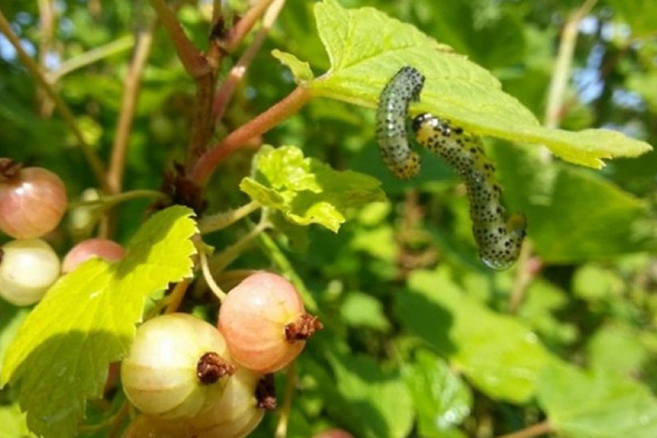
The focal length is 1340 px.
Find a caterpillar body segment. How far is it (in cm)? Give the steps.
Position in the image: (479, 189)
Edges: (427, 113), (515, 261)
Apparent size = √((515 - 427)² + (261 - 113)²) = 172 px
Real size ≈ 1.7 cm
Distance from the camera = focal length × real size / apparent size = 1340 × 1.7 / 172 = 13.2 cm
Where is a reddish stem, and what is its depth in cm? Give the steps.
Position in the image: (249, 134)
Edges: (191, 176), (309, 90)
Apparent size = √((309 - 191)² + (176 - 90)²) = 146 px
Real size ≈ 1.4 cm
Distance from the camera = focal length × real size / apparent size = 1340 × 1.4 / 146 = 12.8 cm
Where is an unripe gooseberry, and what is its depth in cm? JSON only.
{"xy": [175, 367], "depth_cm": 11.2}
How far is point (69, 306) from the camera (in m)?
0.121
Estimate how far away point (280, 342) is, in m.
0.115
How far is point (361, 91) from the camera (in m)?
0.121
